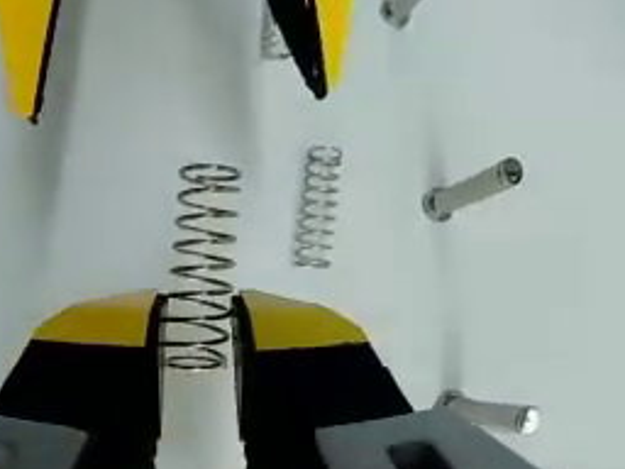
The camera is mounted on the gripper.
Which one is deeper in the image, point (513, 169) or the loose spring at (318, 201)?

The loose spring at (318, 201).

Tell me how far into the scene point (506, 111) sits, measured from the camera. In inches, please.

11.5 inches.

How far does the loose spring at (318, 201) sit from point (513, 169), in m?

0.088 metres.

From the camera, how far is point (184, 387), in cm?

19.8 centimetres.

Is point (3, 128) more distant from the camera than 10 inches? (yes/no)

No.

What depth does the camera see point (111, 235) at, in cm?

19.9 centimetres.

